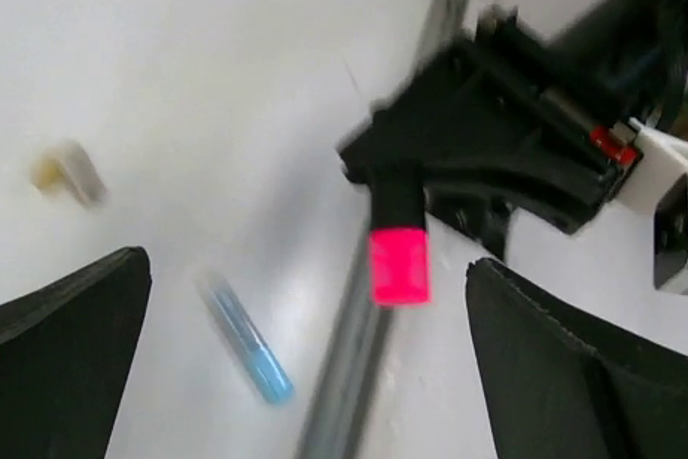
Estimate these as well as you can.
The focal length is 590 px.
Q1. Report fingertip-to-light blue highlighter at (x=246, y=340) range. (in centimetres)
A1. 34.2

